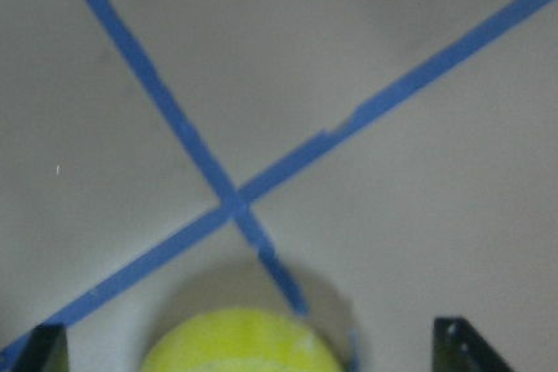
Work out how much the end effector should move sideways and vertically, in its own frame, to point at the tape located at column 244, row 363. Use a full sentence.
Move the gripper 5 mm to the right and 53 mm down.
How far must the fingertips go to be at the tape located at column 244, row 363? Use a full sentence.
The Euclidean distance from the gripper fingertips to the tape located at column 244, row 363 is 100 mm.
